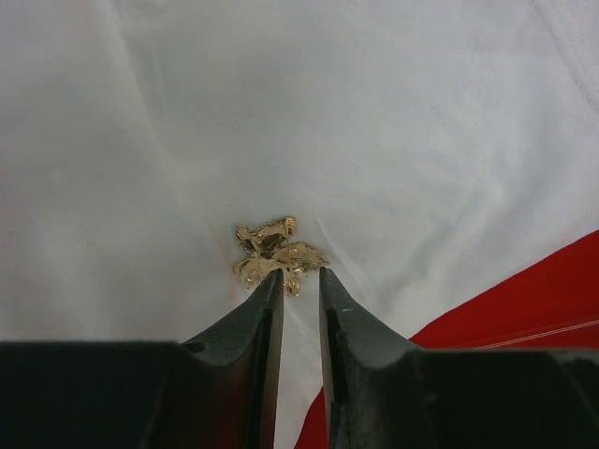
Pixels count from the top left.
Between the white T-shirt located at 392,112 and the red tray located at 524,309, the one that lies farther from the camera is the red tray.
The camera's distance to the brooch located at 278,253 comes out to 0.164 meters.
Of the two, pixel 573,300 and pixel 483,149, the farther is pixel 573,300.
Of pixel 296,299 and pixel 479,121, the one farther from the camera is pixel 296,299.
